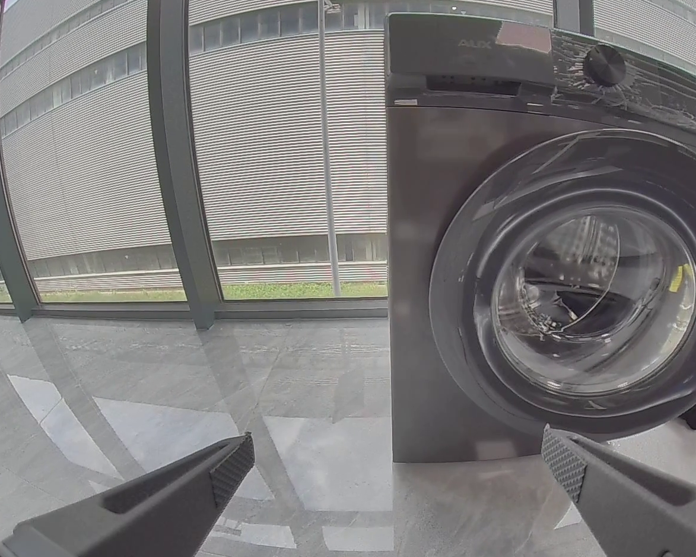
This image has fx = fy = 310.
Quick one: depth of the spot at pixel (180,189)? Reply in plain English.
The camera is separated from the spot at pixel (180,189) by 109.5 centimeters.

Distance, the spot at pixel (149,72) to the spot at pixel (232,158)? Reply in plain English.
The straight-line distance between the spot at pixel (149,72) and the spot at pixel (232,158) is 45.6 centimeters.

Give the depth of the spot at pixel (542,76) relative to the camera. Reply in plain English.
The distance from the camera to the spot at pixel (542,76) is 29.5 centimeters.

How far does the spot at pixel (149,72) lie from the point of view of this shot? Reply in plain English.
The distance between the lens and the spot at pixel (149,72) is 89.0 centimeters.

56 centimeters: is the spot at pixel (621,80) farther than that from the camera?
no

